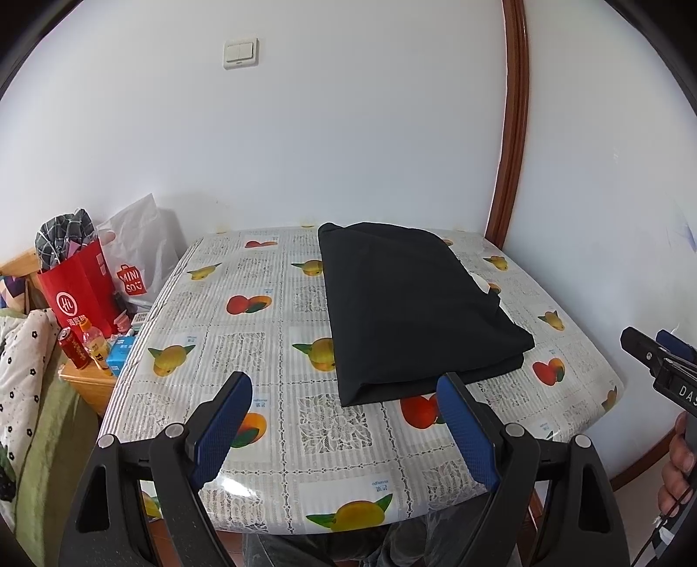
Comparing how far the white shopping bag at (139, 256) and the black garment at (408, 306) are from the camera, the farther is the white shopping bag.
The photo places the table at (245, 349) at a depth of 37.2 cm.
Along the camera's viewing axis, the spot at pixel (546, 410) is 28.8 cm out.
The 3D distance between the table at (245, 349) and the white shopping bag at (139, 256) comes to 47.3 cm.
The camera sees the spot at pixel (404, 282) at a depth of 40.8 cm.
